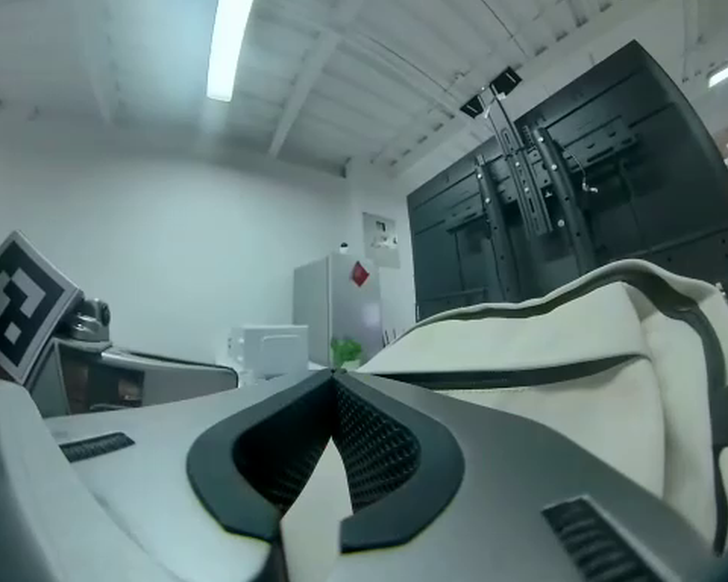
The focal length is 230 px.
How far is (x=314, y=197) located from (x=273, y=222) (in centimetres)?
57.1

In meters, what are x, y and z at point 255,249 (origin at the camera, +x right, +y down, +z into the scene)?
(-0.975, -0.359, 1.894)

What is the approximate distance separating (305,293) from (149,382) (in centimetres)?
178.2

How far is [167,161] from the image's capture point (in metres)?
1.455

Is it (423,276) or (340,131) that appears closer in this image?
(423,276)

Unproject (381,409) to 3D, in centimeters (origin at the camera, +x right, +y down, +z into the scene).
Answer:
(0.7, 4.4, 8.2)

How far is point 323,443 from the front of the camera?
0.344 feet

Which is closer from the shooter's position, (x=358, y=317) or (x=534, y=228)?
(x=534, y=228)

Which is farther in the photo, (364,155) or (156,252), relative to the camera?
(364,155)

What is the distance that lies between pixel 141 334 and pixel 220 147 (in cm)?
191.0

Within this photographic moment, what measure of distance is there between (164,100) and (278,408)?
2759 millimetres

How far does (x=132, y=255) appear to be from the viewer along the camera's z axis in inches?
51.02

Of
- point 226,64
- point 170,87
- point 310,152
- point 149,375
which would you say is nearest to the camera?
point 149,375

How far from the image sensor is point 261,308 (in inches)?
73.83

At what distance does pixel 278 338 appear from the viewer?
3.282ft

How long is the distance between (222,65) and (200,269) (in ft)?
5.059

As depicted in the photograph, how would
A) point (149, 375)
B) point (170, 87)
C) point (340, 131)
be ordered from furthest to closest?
1. point (340, 131)
2. point (170, 87)
3. point (149, 375)

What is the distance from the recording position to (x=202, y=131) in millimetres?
1652

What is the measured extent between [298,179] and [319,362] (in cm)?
187.3

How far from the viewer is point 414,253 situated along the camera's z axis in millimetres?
1173

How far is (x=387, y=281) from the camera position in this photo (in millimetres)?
2515

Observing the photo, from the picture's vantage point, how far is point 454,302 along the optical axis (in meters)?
0.914

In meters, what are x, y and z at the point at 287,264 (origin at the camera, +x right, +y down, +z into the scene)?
(-0.713, -0.238, 2.047)
